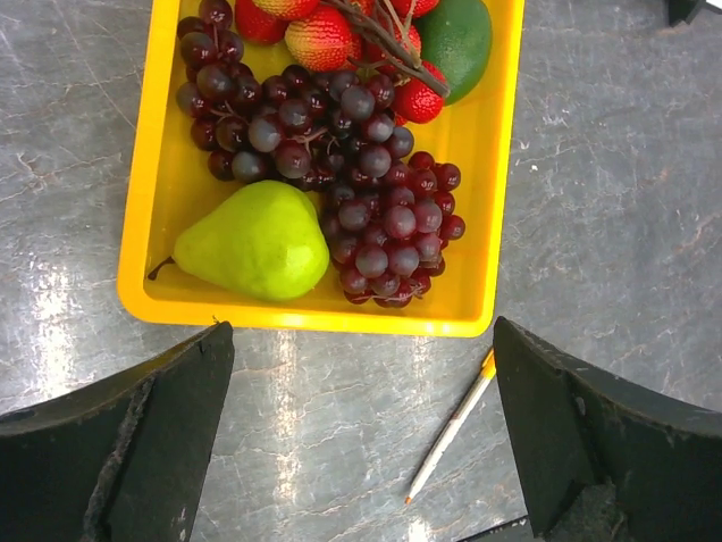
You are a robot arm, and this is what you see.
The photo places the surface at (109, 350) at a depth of 27.1 cm.
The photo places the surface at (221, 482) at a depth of 30.5 cm.
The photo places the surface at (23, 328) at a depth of 25.1 cm.
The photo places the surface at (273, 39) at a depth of 28.3 cm.
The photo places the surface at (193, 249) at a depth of 26.1 cm.
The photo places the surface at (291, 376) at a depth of 32.5 cm.
